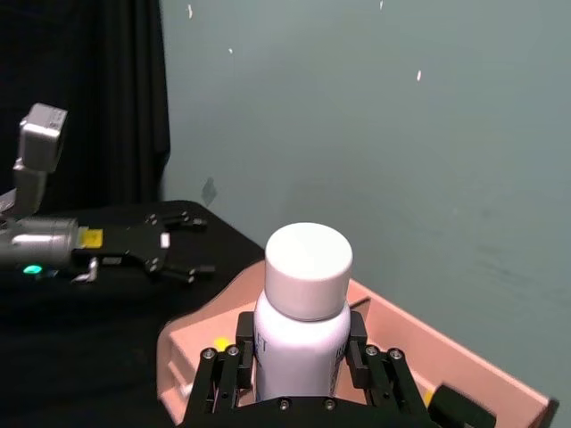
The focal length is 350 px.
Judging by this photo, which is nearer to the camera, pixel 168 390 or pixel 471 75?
pixel 168 390

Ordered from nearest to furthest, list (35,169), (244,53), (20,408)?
(35,169), (20,408), (244,53)

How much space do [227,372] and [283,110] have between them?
570 millimetres

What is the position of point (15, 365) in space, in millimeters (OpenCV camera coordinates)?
(-293, 165, 381)

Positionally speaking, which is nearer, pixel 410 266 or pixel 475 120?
pixel 475 120

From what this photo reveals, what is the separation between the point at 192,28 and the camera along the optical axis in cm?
83.3

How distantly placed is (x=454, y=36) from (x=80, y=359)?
0.573 m

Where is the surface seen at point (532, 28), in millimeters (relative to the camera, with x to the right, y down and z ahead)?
(252, -189, 352)

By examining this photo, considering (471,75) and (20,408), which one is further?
(471,75)

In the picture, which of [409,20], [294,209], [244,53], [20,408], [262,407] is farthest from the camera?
[244,53]

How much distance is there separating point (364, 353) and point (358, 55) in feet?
1.547

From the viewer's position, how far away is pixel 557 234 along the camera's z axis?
1.187 ft

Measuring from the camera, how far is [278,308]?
0.436 ft

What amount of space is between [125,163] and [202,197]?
250 millimetres

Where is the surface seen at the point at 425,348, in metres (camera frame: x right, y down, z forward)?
(0.132, 0.125, 0.326)

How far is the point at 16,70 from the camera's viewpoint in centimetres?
82.3

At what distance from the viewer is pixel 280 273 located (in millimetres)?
124

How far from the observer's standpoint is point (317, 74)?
0.571 metres

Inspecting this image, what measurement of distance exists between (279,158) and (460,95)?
0.337 metres

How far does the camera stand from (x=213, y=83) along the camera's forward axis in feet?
2.619

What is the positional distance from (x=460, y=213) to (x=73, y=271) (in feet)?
1.476

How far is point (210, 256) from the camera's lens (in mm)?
670

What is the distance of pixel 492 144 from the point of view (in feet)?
1.293
